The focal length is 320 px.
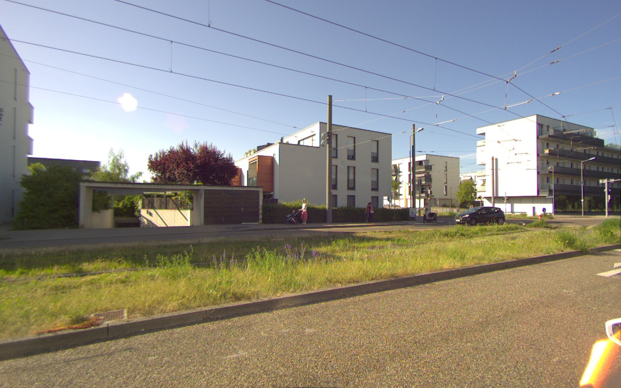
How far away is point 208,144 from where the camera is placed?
29.6 m

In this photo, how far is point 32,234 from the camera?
558 inches

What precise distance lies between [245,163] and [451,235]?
87.5 ft

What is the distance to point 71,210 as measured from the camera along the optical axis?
1829 centimetres

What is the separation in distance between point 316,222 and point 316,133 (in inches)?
411

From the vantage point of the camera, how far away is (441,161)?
79.3 metres

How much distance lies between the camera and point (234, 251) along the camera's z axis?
905 cm

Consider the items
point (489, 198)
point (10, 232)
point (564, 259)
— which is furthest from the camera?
point (489, 198)

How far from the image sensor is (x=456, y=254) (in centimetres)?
738

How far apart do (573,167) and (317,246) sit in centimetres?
7115

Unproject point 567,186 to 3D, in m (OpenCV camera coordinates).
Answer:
(47.44, -1.73, 59.31)

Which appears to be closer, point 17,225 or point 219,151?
point 17,225

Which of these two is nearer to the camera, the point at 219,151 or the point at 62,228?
the point at 62,228

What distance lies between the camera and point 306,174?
29431mm

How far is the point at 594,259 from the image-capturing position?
799cm

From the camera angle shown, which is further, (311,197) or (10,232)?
(311,197)

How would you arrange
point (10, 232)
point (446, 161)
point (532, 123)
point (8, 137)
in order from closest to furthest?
point (10, 232) → point (8, 137) → point (532, 123) → point (446, 161)

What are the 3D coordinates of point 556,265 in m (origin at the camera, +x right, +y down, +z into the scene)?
(5.46, 1.50, 7.13)

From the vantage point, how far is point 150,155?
32.6 m

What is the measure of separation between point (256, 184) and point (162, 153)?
1128 cm

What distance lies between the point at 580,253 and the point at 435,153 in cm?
7386

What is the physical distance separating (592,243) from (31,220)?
25525 mm

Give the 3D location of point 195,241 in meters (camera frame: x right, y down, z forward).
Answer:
(-4.26, 1.56, 11.60)
